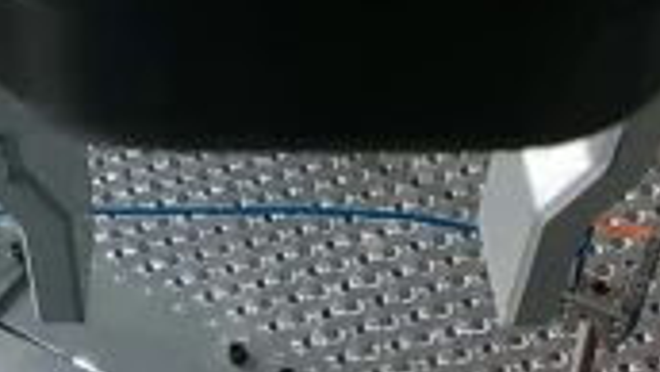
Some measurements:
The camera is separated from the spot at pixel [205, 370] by 23 inches.
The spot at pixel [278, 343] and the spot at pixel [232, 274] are 2 inches apart.
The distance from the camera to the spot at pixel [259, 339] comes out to 23 inches.
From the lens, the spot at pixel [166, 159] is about 27 inches away.
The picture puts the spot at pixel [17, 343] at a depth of 24 inches.
